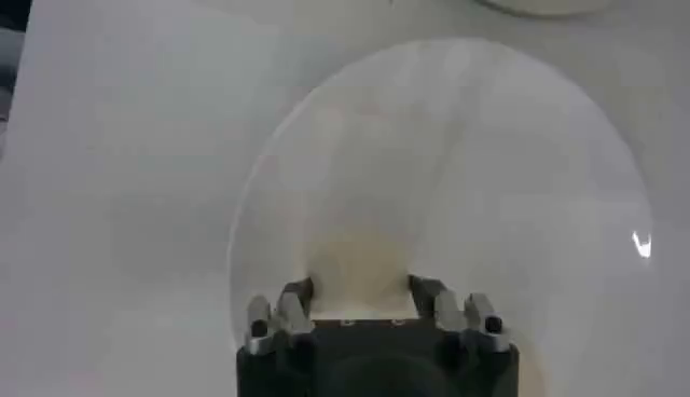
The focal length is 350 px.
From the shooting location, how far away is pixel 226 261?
219mm

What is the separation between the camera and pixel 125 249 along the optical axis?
0.222 metres

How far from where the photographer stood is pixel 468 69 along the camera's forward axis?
0.233 meters

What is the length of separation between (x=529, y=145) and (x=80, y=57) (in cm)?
30.4

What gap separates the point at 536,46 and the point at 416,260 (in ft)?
0.616

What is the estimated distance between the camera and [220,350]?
0.231 metres

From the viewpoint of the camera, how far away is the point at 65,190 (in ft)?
0.710

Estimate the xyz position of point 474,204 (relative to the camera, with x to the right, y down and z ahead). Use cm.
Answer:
(9.1, 0.1, 25.2)

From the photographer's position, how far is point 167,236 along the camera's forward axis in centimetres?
22.6

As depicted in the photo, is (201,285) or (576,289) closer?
(201,285)

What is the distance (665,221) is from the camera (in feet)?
0.938

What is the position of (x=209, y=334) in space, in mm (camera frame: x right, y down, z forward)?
(-91, 86, 230)

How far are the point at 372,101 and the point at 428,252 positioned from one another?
111 millimetres

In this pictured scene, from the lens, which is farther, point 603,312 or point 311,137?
point 603,312

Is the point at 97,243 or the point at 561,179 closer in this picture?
the point at 97,243

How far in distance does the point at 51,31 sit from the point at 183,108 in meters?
0.090

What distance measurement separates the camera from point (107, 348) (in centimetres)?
22.0

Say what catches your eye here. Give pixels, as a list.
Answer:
- baozi (361, 275)
